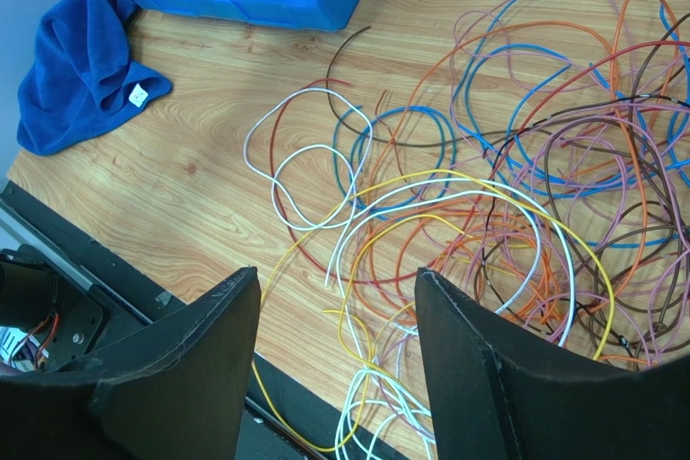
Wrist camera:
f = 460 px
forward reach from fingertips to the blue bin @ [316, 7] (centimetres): 30.7
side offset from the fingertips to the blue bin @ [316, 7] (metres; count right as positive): -0.018
